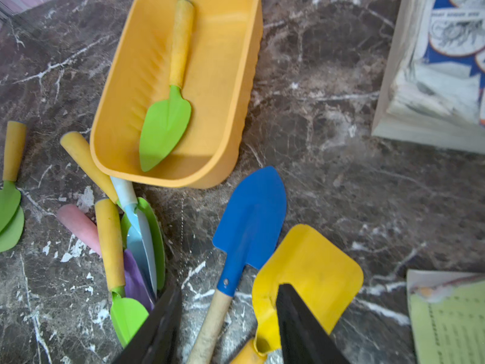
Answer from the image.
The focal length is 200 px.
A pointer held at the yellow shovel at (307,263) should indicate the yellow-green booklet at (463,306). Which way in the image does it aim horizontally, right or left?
right
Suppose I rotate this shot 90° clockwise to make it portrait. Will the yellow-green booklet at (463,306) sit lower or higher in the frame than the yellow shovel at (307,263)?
lower
